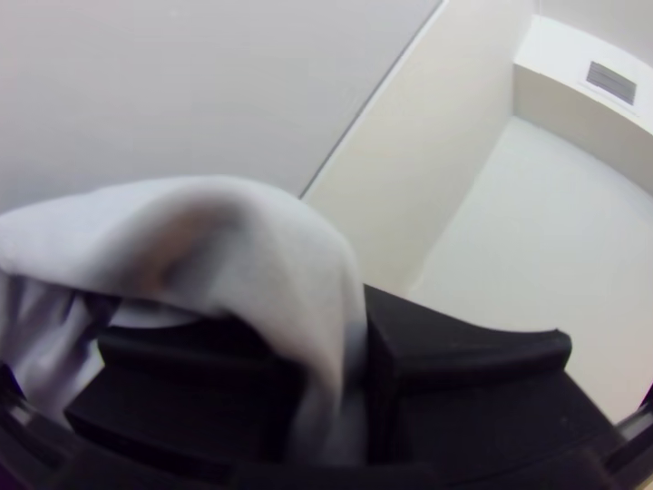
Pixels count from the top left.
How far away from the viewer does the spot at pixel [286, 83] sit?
39.1 cm.

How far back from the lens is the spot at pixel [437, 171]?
90.1 cm.

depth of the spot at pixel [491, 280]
114.5 cm.

